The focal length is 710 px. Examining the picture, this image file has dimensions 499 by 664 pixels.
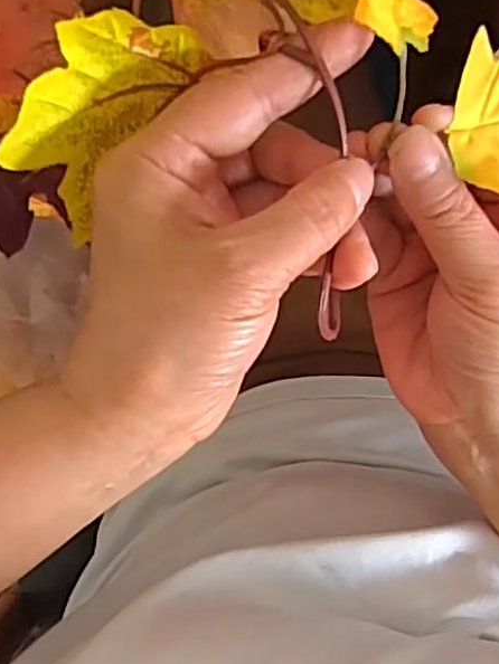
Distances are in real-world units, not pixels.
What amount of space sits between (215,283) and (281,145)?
0.07 m

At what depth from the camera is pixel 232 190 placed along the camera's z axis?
0.25 metres

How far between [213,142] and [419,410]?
126 mm

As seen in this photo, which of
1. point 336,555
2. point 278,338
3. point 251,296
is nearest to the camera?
point 251,296

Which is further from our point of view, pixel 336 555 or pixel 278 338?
pixel 278 338

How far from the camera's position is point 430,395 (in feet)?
0.87

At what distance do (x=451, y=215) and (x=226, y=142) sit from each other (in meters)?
0.07

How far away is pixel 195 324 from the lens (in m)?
0.20

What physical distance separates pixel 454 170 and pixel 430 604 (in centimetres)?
17.7

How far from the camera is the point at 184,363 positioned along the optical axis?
20.0 centimetres

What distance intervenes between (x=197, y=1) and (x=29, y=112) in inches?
2.66

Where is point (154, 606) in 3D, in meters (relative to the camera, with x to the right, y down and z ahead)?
(-0.033, 0.096, 0.246)

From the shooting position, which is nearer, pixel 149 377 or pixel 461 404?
pixel 149 377

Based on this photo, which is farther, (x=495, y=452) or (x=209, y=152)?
(x=495, y=452)

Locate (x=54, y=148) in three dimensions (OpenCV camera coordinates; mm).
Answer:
(-58, -55, 229)

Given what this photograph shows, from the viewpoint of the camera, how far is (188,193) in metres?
0.22

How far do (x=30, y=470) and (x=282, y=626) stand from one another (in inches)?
4.19

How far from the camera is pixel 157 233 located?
0.679 ft

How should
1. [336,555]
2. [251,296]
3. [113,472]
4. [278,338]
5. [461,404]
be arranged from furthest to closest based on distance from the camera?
[278,338] > [336,555] > [461,404] > [113,472] > [251,296]

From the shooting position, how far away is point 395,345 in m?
0.27

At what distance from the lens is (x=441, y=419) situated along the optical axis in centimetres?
26.5

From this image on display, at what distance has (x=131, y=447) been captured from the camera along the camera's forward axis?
0.21 metres

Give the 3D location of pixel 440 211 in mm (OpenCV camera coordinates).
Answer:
(61, -38, 224)
